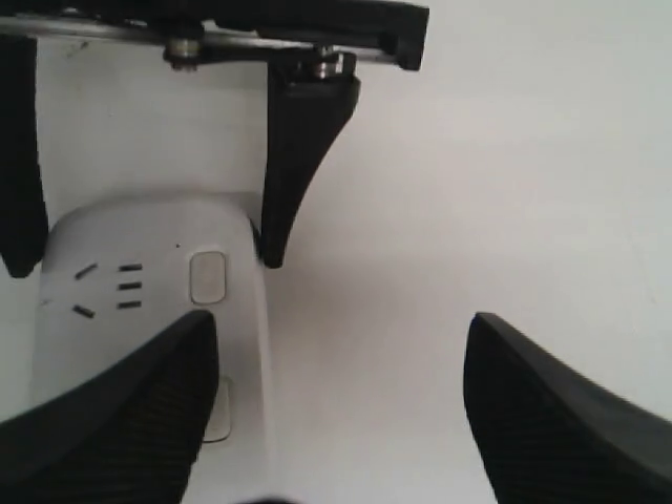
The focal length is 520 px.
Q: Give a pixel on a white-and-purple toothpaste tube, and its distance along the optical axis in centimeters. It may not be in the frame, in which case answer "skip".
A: skip
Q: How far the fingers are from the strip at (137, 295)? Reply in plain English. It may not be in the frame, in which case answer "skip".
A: Right now, the strip at (137, 295) is 8.3 centimeters from the gripper tips.
